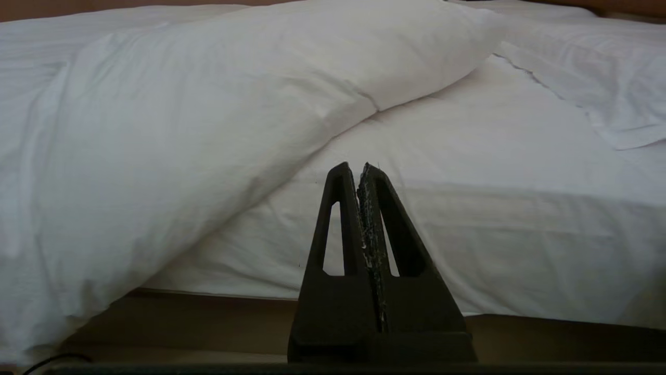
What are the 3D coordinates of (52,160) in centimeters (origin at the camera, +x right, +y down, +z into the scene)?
(-36.5, -3.8, 43.2)

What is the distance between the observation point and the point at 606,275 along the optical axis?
19.09 inches

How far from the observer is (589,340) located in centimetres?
60.8

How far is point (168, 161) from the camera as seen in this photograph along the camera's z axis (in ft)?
1.388

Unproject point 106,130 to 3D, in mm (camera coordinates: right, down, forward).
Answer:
(-296, -76, 435)

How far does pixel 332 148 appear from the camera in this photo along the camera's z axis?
0.476 m

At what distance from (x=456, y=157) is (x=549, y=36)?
56.4 cm

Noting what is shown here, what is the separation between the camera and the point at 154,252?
444mm

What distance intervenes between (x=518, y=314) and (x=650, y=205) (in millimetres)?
235

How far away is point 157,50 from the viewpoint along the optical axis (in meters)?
0.505

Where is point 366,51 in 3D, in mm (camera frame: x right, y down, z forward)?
(46, -205, 501)

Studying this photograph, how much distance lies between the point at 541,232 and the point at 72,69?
73.1 centimetres

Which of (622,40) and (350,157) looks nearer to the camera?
(350,157)

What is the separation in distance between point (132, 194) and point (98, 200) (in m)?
0.044

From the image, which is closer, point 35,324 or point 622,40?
point 35,324

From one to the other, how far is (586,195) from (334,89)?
36.1 centimetres

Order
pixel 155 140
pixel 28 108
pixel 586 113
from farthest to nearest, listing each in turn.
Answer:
pixel 586 113 > pixel 28 108 > pixel 155 140

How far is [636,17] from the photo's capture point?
102.6 centimetres

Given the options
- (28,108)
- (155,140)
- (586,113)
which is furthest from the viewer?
(586,113)

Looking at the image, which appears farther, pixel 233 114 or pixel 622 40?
pixel 622 40

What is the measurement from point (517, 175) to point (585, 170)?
0.098 m

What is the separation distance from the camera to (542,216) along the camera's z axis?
17.91 inches

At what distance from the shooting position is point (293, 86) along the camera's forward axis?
448 mm
